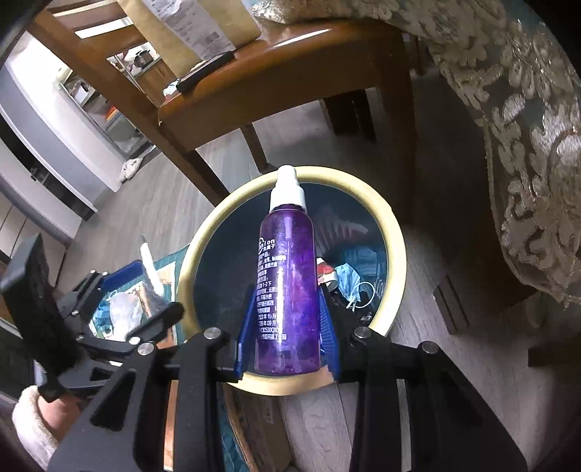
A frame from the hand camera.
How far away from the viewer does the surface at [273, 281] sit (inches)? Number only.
4.1
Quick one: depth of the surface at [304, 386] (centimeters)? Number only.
15.0
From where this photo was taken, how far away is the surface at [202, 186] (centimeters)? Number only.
37.7
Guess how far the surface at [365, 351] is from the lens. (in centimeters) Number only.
6.6
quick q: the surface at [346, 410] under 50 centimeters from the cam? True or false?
True.
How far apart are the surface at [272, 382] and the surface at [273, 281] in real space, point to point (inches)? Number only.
4.6
